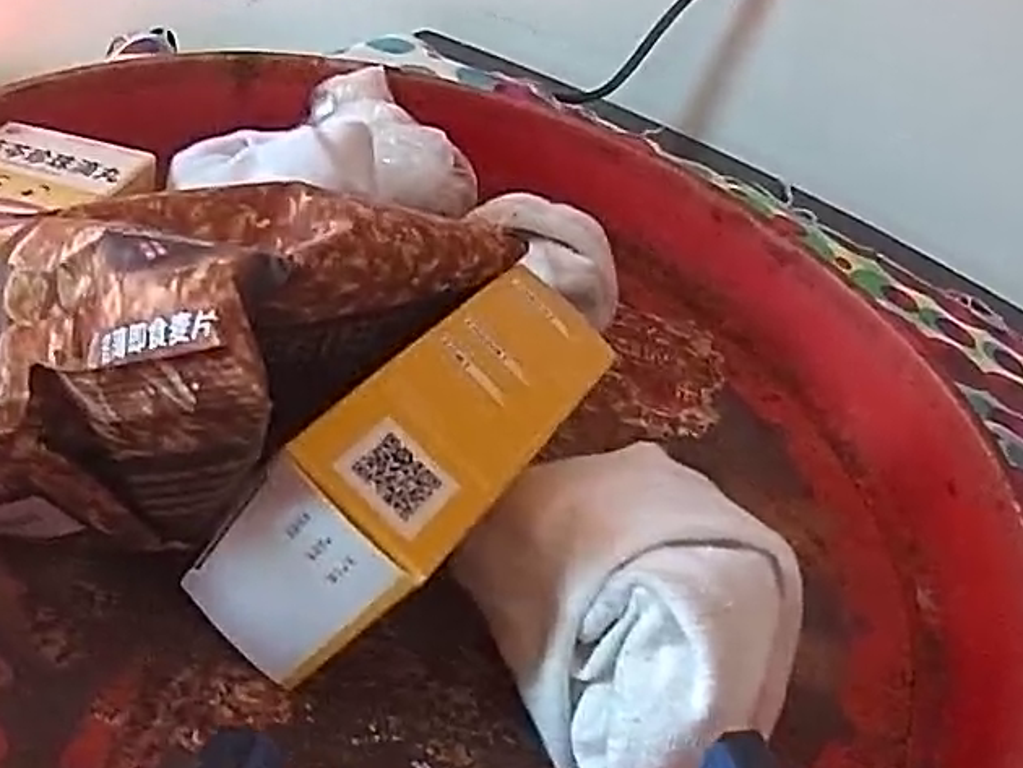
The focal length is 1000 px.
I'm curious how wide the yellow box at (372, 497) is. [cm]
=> 3.0 centimeters
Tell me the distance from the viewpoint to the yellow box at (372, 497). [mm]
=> 156 millimeters
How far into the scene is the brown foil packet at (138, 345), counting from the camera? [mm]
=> 133 millimeters
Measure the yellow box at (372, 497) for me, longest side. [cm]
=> 9.8 centimeters
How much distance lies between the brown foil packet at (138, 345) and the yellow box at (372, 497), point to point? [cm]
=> 4.4 centimeters
